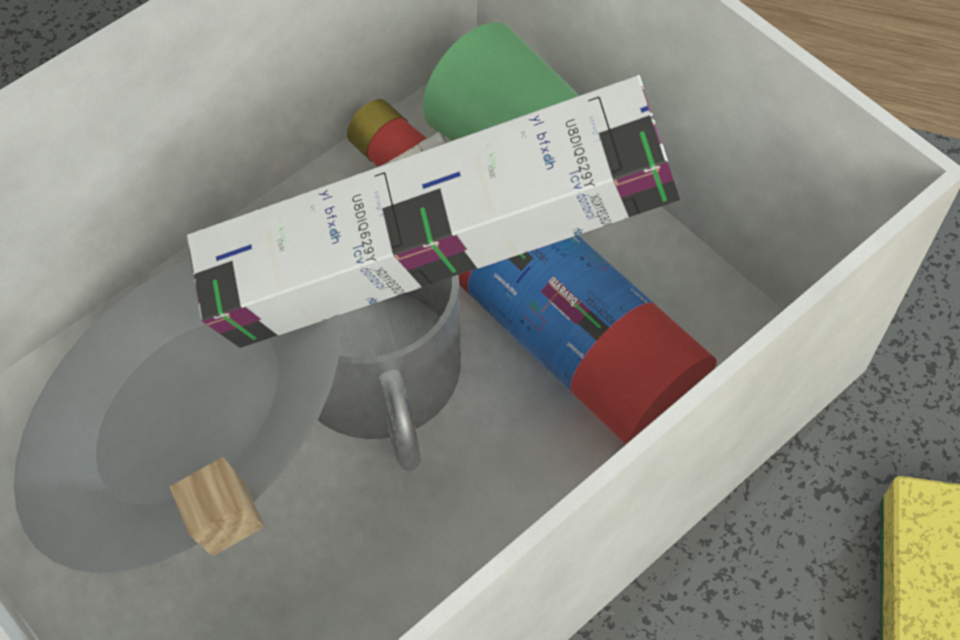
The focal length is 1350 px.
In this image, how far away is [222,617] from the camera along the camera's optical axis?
62.6 cm

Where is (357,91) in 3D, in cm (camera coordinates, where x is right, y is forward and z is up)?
(-6.8, 74.4, 12.6)

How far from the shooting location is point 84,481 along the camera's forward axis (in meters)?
0.605

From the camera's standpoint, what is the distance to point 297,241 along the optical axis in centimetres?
55.9

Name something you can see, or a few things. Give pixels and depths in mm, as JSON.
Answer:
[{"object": "bottle", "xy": [569, 310], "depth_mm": 644}, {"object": "block", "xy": [216, 507], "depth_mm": 516}]

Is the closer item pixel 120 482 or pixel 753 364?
pixel 753 364

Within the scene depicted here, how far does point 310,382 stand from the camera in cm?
57.0

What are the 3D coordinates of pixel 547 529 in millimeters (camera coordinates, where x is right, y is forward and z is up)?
(24, 470, -73)

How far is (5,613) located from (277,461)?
11.9 cm

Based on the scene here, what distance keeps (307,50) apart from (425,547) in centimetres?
25.8

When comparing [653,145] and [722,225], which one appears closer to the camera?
[653,145]

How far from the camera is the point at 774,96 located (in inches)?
23.90

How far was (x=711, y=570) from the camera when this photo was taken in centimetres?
64.0

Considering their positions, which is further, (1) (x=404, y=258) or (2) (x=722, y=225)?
(2) (x=722, y=225)

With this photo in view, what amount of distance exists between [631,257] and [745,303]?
0.214ft

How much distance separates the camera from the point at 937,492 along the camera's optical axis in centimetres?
63.0

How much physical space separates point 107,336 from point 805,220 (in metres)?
0.341

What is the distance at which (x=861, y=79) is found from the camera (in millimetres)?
1716
